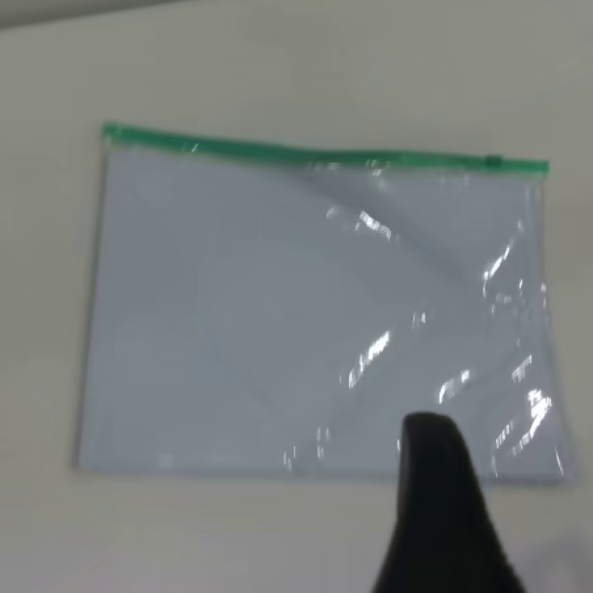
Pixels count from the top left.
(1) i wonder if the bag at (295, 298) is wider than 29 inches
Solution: nope
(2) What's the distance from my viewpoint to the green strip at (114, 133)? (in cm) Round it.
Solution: approximately 56 centimeters
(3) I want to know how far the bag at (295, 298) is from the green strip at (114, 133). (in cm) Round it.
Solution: approximately 17 centimeters
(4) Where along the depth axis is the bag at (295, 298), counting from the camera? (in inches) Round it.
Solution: approximately 21 inches
